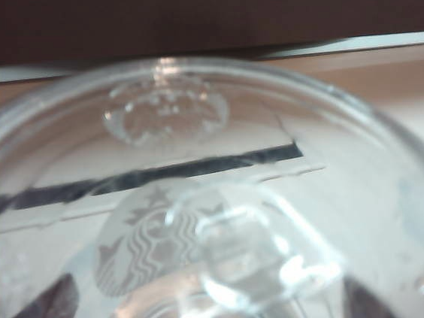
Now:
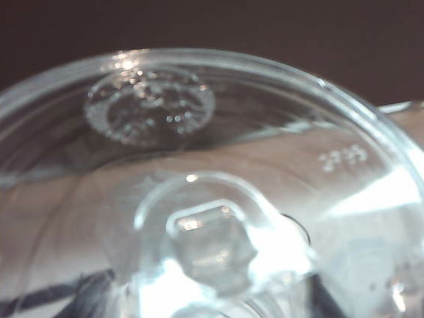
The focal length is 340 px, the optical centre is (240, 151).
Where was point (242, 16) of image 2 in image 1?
out of view
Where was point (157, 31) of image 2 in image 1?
out of view
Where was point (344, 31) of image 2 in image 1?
out of view
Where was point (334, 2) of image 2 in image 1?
out of view
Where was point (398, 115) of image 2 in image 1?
out of view
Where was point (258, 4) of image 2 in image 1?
out of view
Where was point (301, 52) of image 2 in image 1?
out of view
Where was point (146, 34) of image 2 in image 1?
out of view
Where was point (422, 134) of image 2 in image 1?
out of view
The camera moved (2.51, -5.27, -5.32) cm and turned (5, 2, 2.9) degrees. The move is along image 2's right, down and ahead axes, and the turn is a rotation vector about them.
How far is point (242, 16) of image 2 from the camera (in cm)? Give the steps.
Match in image 1: out of view, so can't triangulate
Depth ≈ 32.1 cm
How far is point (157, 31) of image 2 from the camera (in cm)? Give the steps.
Match in image 1: out of view, so can't triangulate
Depth ≈ 30.3 cm
